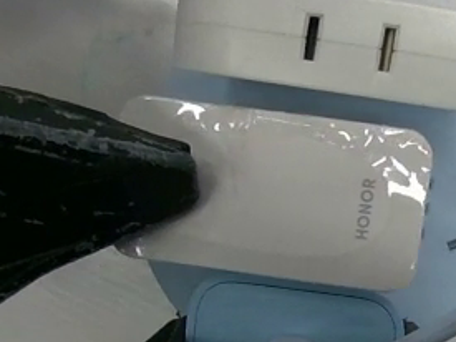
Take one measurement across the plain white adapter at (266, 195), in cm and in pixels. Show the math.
Physical span: about 2.8 cm
Edges: (256, 275), (278, 113)
Apparent span = sqrt((278 - 256)^2 + (275 - 113)^2) = 163 px
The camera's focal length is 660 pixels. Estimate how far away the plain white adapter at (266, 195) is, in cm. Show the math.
Distance = focal length * physical span / apparent span = 660 * 2.8 / 163 = 11.3 cm
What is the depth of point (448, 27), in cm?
10.6
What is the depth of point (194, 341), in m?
0.129
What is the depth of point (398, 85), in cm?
10.8
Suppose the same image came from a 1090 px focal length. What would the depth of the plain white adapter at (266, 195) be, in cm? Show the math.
Distance = focal length * physical span / apparent span = 1090 * 2.8 / 163 = 18.7 cm
